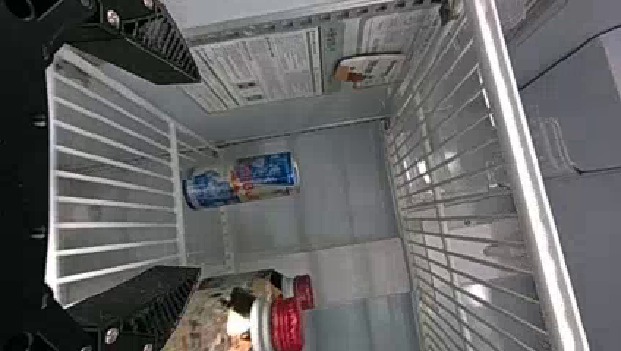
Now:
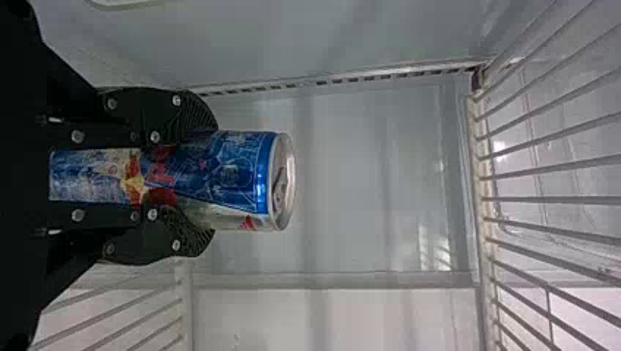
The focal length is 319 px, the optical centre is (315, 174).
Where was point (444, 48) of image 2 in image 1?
[366, 111]
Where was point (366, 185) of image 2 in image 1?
[334, 187]
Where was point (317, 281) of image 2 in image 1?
[311, 246]
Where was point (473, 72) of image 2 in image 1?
[384, 120]
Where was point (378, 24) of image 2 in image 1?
[332, 105]
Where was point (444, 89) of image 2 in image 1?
[372, 129]
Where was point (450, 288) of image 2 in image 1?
[386, 240]
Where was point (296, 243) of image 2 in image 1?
[296, 226]
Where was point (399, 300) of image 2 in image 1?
[359, 250]
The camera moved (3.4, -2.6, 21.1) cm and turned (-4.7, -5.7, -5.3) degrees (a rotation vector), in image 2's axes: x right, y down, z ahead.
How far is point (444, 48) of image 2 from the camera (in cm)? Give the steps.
Match in image 1: (366, 111)
Lens distortion: small
Corrected for the turn = (366, 111) rotated by (4.7, 5.7, 5.3) degrees = (408, 88)
Shift in y = 88 - 48 = 40 px
Pixels from centre = 88 - 174 = -86 px
Depth = (focal length * move down - pixels from centre * move ahead) / shift = (319 * (-2.6) - (-86) * 21.1) / 40 = (-829.4 - (-1814.6)) / 40 = 985.2 / 40 = 24.6 cm
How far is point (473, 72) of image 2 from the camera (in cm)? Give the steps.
Match in image 1: (384, 120)
Lens distortion: small
Corrected for the turn = (384, 120) rotated by (4.7, 5.7, 5.3) degrees = (426, 99)
Shift in x = 426 - 473 = -47 px
Pixels from centre = 426 - 315 = 111 px
Depth = (focal length * move right - pixels from centre * move ahead) / shift = (319 * 3.4 - 111 * 21.1) / (-47) = (1084.6 - 2342.1) / (-47) = -1257.5 / (-47) = 26.8 cm
